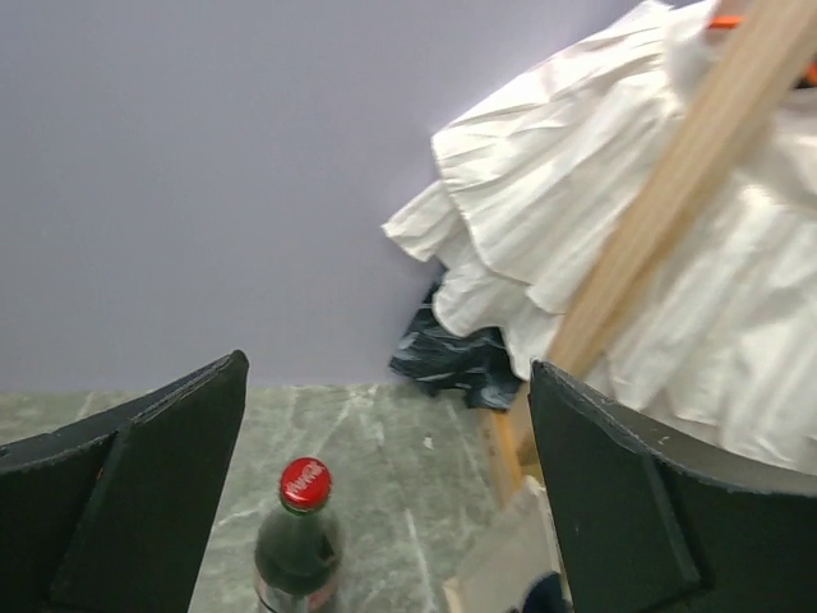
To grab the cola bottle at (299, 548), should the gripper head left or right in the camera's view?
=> Left
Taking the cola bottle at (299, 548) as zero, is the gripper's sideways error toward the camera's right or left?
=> Right
